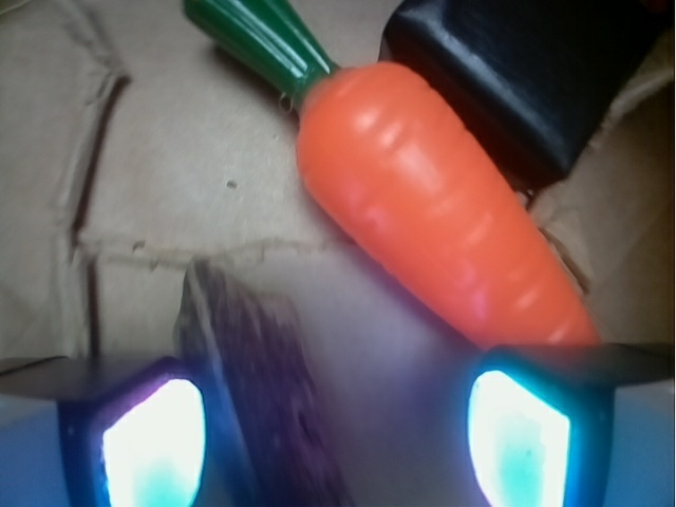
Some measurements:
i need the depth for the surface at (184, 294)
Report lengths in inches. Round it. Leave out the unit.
3
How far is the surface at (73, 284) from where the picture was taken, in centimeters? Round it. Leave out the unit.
8
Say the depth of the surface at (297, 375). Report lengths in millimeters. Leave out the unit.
76
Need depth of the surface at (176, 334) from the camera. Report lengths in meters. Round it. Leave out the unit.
0.08
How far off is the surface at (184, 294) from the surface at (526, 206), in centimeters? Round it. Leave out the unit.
8
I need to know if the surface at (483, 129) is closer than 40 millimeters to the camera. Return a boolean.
False
